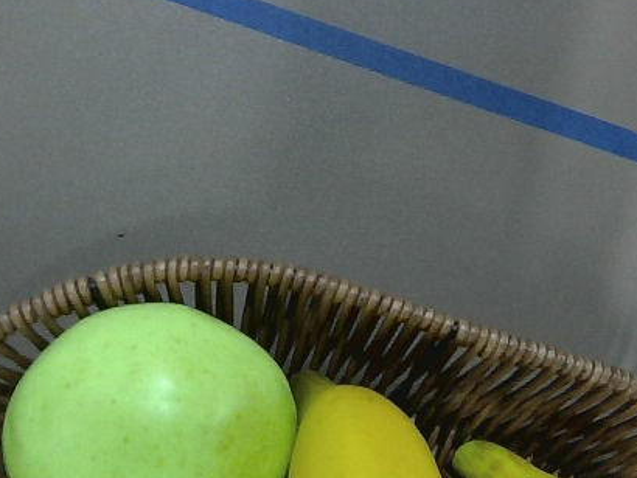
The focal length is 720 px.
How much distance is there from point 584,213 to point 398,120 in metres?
0.07

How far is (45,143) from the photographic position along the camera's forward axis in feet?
0.77

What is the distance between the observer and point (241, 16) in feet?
0.81

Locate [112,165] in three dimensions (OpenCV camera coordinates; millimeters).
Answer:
(-68, -24, 237)

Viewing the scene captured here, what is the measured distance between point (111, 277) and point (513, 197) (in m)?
0.14

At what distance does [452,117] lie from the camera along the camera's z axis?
0.836 feet

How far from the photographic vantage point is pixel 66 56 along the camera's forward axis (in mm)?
237

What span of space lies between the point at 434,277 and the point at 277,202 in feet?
0.20

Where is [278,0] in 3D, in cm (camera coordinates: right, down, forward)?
(-1.3, -8.0, 24.8)

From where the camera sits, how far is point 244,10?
0.806ft

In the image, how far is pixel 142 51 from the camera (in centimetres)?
24.0

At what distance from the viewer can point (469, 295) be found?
25.3 cm

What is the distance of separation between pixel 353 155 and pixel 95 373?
0.402 feet

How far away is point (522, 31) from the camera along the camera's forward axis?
0.26 metres

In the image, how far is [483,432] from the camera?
0.780 feet

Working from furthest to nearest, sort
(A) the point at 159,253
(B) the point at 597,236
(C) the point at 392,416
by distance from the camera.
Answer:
(B) the point at 597,236, (A) the point at 159,253, (C) the point at 392,416

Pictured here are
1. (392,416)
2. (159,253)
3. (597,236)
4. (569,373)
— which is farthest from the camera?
(597,236)

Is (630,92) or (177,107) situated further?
(630,92)

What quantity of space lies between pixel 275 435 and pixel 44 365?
58mm

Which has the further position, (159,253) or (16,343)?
(159,253)

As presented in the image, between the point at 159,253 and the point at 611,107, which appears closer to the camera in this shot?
the point at 159,253

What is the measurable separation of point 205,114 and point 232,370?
10.3cm

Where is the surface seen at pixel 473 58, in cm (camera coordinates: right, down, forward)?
(5.4, -6.3, 25.7)
